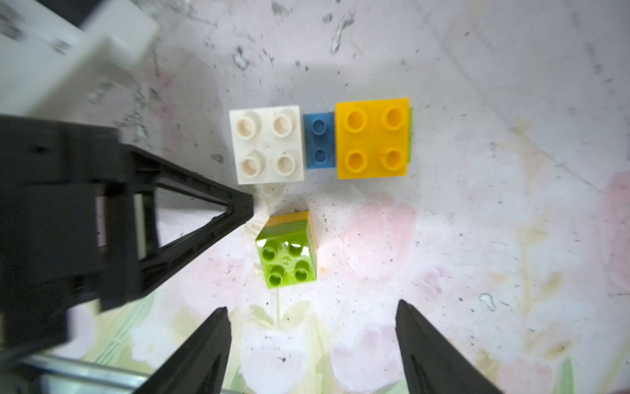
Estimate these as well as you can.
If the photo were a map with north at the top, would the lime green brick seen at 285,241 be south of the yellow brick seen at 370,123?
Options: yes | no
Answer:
yes
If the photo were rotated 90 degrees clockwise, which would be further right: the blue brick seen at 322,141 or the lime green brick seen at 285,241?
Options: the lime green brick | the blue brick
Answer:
the blue brick
